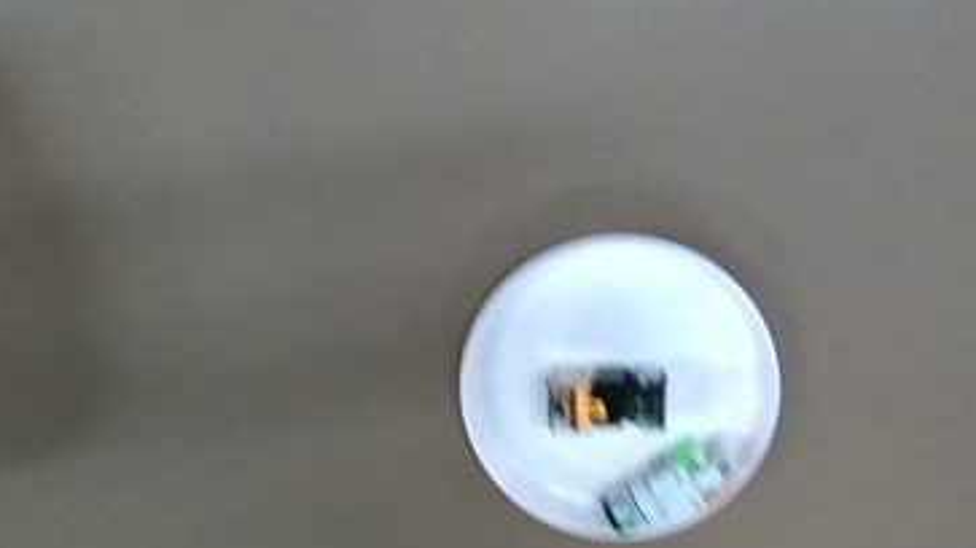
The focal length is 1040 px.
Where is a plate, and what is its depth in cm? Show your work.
Position in the image: (608, 304)
Endpoints: (461, 388), (778, 388)
Span in the image = 778 - 461 = 317 px
Actual span: about 18.4 cm
Distance = focal length * actual span / span in the image = 1040 * 18.4 / 317 = 60.4 cm
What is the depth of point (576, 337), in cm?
60.4
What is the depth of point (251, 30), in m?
0.563
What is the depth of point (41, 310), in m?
0.593
